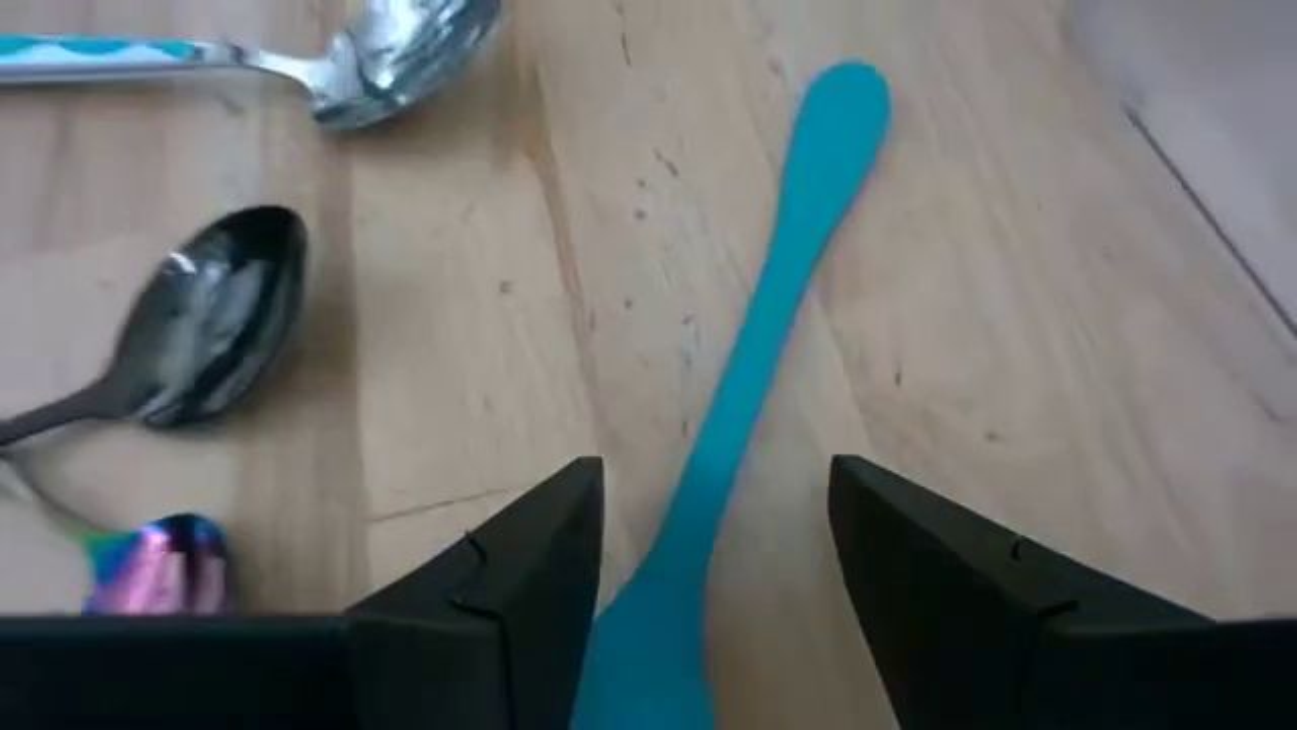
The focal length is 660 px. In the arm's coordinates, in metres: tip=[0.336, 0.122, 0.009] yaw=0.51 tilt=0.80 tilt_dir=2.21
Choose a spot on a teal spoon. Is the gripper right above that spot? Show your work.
Teal spoon: at (760, 347)
Spot straight below the gripper: (715, 491)
Error right in the image ≈ 0.010 m
Error up in the image ≈ 0.028 m
Image right, in the arm's axes = (cos(yaw), sin(yaw)) = (cos(0.51), sin(0.51)) = (0.873, 0.488)
Image up, in the arm's axes = (-sin(yaw), cos(yaw)) = (-0.488, 0.873)
Move = error right × image right + error up × image up = 0.010 × (0.873, 0.488) + 0.028 × (-0.488, 0.873) = (-0.005, 0.029) m
New position = tip + move = (0.336, 0.122) + (-0.005, 0.029) = (0.331, 0.151) m
Distance to move = √((-0.005)² + 0.029²) = 0.029 m
Lined up (within 0.02 m)? 0.029 ≥ 0.02, so no
